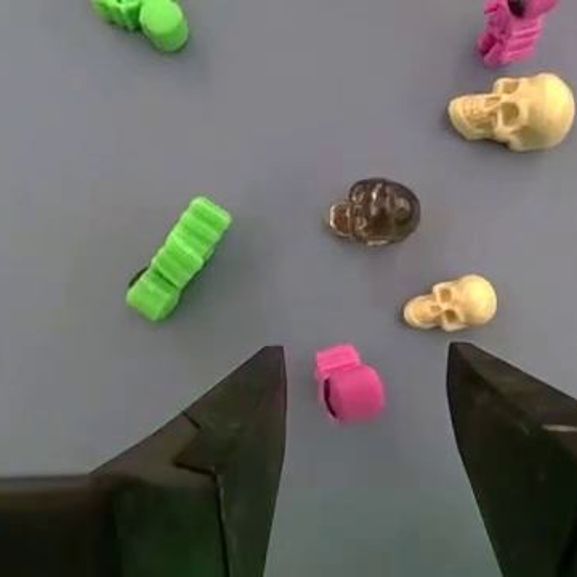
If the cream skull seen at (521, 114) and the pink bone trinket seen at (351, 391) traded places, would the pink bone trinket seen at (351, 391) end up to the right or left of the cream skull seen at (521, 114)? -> right
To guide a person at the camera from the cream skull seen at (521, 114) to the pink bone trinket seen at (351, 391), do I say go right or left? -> left
